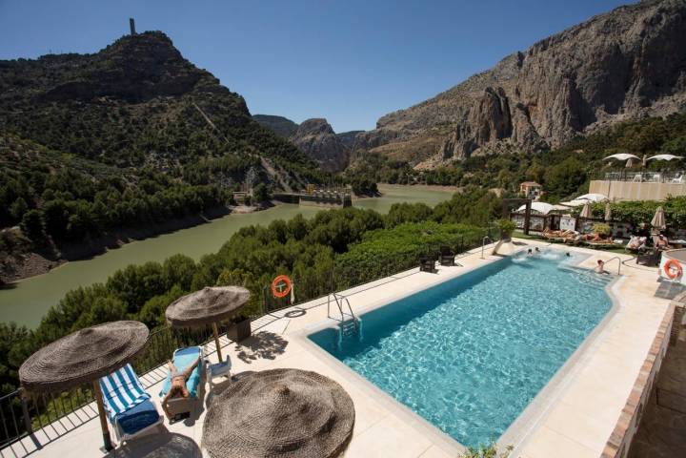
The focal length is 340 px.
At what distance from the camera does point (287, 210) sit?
197ft

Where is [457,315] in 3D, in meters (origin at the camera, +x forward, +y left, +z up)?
(10.62, -3.64, -2.73)

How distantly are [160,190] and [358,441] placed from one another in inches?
1894

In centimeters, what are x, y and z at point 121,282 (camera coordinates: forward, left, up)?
(1352, 894, -217)

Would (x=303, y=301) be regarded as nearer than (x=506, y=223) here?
Yes

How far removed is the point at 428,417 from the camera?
6324 millimetres

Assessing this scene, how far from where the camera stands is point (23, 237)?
2591cm

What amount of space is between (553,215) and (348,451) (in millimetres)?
20698

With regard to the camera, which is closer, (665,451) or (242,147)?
(665,451)

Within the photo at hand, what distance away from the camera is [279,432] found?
124 inches

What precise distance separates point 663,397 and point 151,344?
10431 mm

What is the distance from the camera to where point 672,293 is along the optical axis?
1048cm

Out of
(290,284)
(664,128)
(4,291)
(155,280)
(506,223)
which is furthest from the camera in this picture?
(664,128)

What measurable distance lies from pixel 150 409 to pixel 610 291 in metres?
13.4

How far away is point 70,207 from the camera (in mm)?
28875

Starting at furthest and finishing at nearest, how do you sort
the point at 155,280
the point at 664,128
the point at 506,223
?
the point at 664,128 > the point at 506,223 > the point at 155,280

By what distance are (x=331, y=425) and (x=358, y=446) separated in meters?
1.99

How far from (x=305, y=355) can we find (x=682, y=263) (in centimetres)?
1064

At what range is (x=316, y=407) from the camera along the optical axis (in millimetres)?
3445

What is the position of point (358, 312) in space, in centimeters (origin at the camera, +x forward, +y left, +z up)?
(979, -46, -243)

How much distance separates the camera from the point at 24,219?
2606 centimetres

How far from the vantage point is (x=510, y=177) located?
72.1 metres

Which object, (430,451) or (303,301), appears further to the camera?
(303,301)
